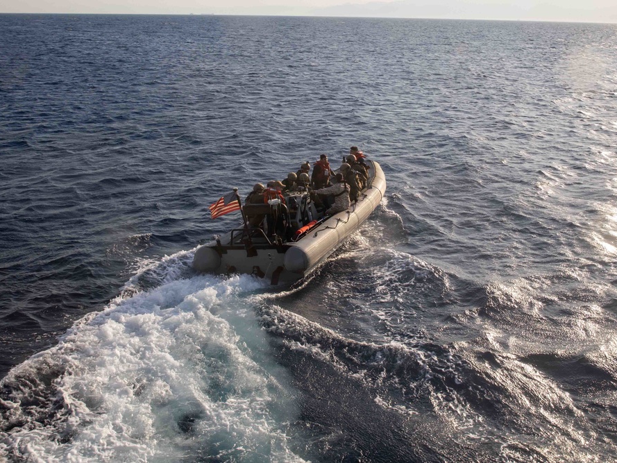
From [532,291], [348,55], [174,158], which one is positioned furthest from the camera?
[348,55]

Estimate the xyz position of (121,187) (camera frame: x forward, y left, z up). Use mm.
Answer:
(17678, 5553, 1296)

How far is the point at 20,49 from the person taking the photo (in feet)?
183

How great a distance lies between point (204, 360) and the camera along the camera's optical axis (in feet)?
29.1

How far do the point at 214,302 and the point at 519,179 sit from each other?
12.1 meters

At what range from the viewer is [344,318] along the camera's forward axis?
1056 cm

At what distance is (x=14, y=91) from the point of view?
105 feet

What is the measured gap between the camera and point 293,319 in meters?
10.2

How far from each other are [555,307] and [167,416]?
7.03 meters

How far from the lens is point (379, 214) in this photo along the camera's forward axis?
1608 centimetres

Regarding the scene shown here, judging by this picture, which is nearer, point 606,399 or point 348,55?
point 606,399

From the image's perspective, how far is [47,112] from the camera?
87.6ft

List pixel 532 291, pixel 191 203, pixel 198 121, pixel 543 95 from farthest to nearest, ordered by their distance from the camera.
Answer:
pixel 543 95 > pixel 198 121 > pixel 191 203 > pixel 532 291

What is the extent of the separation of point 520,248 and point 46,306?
9.98m

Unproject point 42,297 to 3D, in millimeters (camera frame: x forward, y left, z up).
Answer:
(11132, 4962, -1231)

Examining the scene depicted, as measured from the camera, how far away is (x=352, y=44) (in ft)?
254

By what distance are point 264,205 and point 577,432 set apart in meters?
6.91

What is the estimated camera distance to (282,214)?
12476mm

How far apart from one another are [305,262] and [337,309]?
41.9 inches

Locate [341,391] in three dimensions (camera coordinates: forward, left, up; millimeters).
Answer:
(8368, -467, -2248)

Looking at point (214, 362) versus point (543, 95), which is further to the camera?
point (543, 95)

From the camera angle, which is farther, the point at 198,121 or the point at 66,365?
the point at 198,121

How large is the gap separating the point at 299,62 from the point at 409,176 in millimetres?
35781
